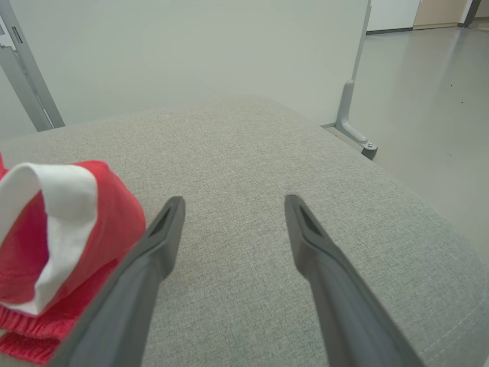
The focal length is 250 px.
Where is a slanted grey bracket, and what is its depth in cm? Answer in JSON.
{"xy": [16, 59], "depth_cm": 58.1}
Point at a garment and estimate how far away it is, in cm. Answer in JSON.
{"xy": [23, 286], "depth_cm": 13.1}
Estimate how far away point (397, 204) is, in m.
0.25
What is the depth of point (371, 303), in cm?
6.1
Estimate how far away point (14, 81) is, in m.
0.60
